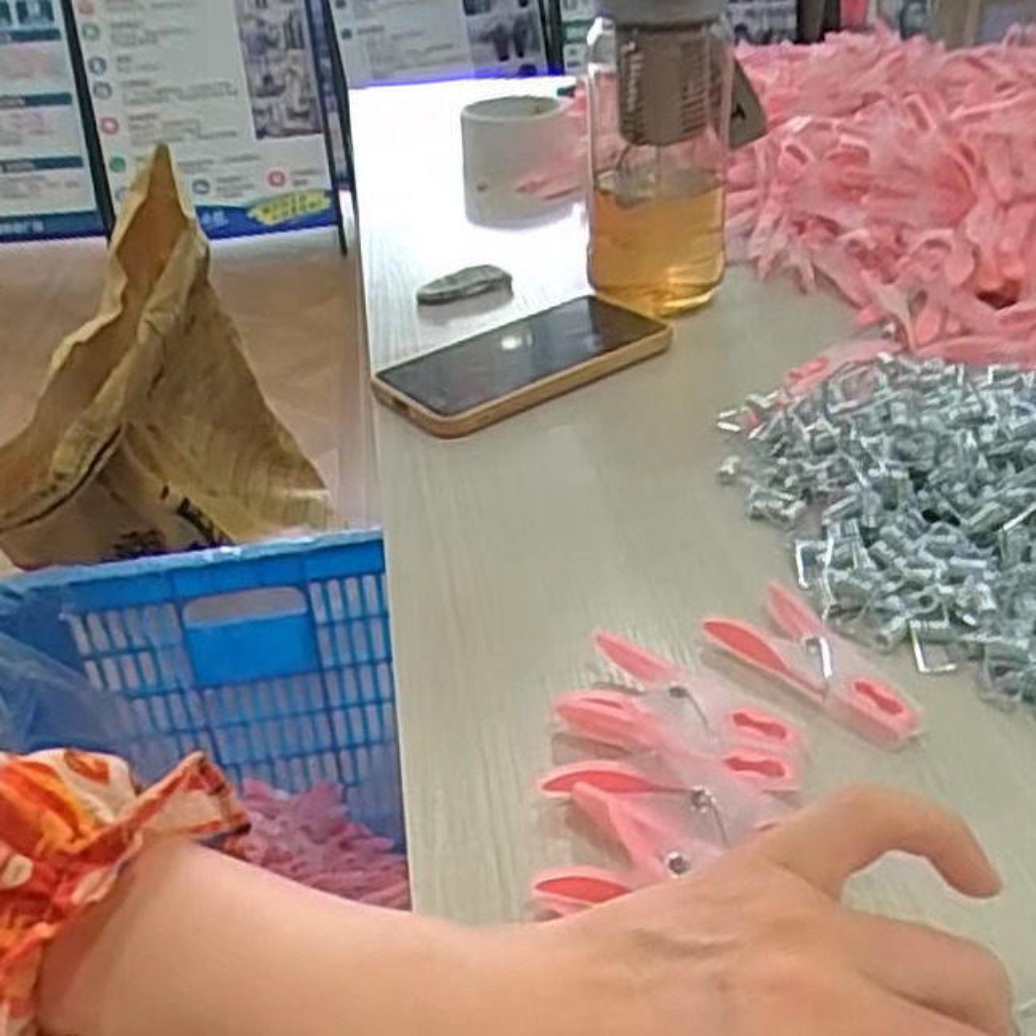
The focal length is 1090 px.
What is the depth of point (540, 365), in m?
0.590
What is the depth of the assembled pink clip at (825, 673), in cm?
37.1
